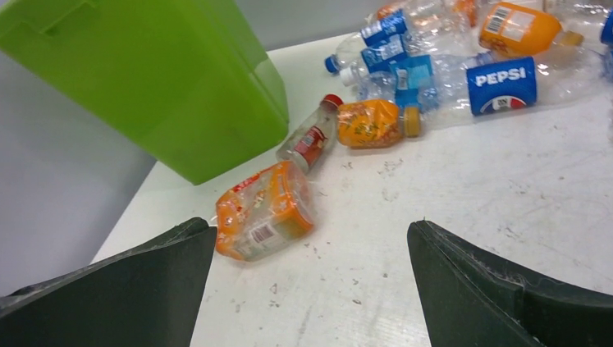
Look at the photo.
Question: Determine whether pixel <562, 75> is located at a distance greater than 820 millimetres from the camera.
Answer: nope

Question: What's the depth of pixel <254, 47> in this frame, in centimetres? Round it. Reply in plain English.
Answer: Measured from the camera, pixel <254, 47> is 65 centimetres away.

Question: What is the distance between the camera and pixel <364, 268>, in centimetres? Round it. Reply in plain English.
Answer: Pixel <364, 268> is at a depth of 43 centimetres.

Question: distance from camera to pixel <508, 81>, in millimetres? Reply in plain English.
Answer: The z-distance from the camera to pixel <508, 81> is 425 millimetres.

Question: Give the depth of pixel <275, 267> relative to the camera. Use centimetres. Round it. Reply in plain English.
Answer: Along the camera's viewing axis, pixel <275, 267> is 49 centimetres out.

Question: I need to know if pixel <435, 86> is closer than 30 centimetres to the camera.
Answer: nope

